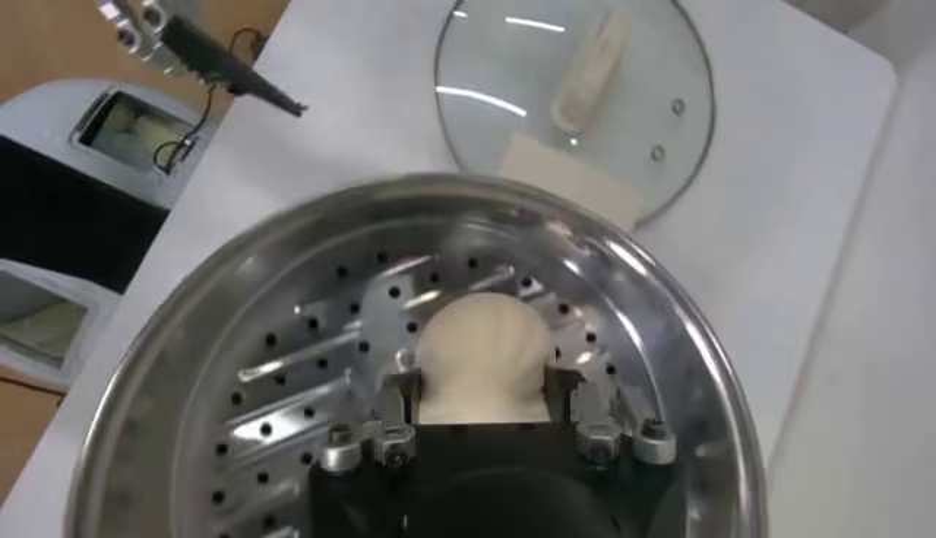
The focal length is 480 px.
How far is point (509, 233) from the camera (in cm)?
27.4
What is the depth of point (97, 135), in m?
0.923
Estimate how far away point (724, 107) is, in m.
0.492
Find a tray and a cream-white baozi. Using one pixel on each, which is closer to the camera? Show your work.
Tray: at (265, 380), depth: about 27.1 cm
Cream-white baozi: at (483, 342), depth: about 23.5 cm
Compare the depths: 23.5 < 27.1
Answer: cream-white baozi
